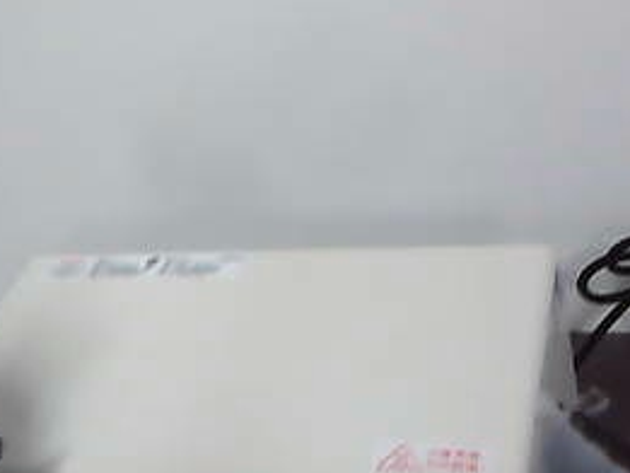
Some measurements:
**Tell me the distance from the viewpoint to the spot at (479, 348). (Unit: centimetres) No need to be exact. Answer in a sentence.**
I'd estimate 59 cm.

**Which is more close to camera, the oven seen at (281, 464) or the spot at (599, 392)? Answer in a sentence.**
The oven seen at (281, 464) is nearer.

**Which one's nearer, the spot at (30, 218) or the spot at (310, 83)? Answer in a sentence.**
The spot at (310, 83) is in front.

